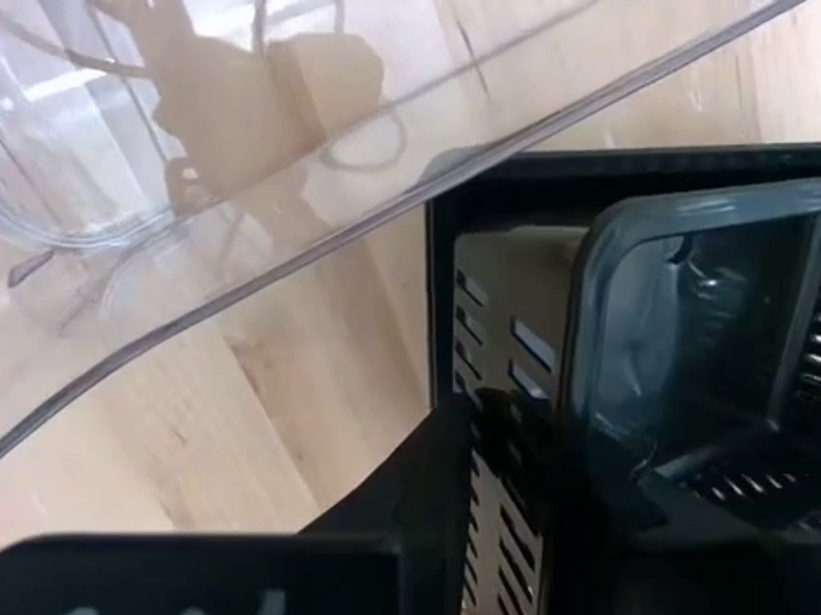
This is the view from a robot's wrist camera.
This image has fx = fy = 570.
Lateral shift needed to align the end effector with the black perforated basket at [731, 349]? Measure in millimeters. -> 94 to the right
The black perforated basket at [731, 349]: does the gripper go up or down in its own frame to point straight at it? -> down
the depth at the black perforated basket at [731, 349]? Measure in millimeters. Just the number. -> 208
